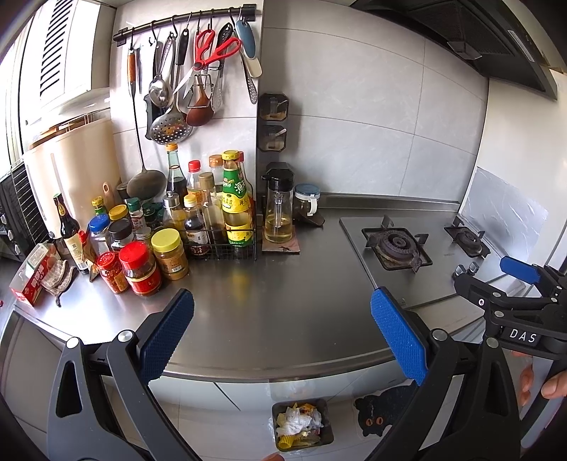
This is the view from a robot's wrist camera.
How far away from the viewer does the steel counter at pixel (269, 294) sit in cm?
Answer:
Approximately 47.0 centimetres
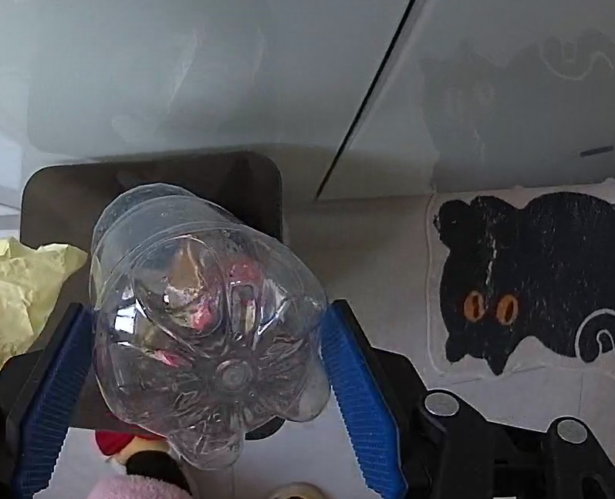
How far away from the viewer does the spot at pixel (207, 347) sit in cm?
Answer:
Approximately 10.5 centimetres
